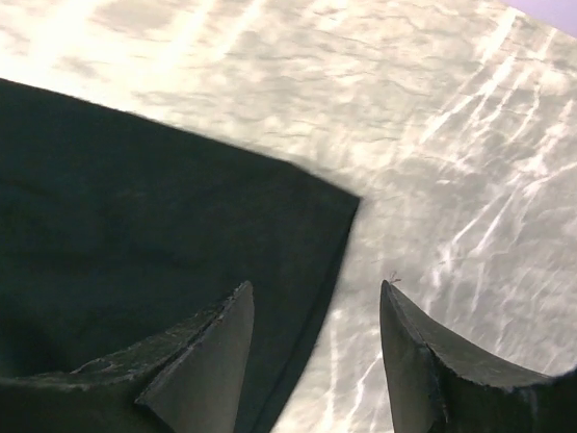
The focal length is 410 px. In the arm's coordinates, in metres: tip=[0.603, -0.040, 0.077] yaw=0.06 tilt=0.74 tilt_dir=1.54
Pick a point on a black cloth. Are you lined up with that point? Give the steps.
Black cloth: at (128, 220)
Where the gripper would land if lowered straight down: (310, 262)
Offset right in the image ≈ -0.085 m
Offset up in the image ≈ 0.022 m
Image right, in the arm's axes = (cos(yaw), sin(yaw)) = (cos(0.06), sin(0.06)) = (0.998, 0.060)
Image up, in the arm's axes = (-sin(yaw), cos(yaw)) = (-0.060, 0.998)
Move = offset right * image right + offset up * image up = -0.085 * (0.998, 0.060) + 0.022 * (-0.060, 0.998) = (-0.086, 0.017) m
Target = tip + move = (0.603, -0.040) + (-0.086, 0.017) = (0.517, -0.023) m
Distance to move = sqrt((-0.086)^2 + 0.017^2) = 0.088 m
Lined up (within 0.02 m)? 0.088 >= 0.02, so no
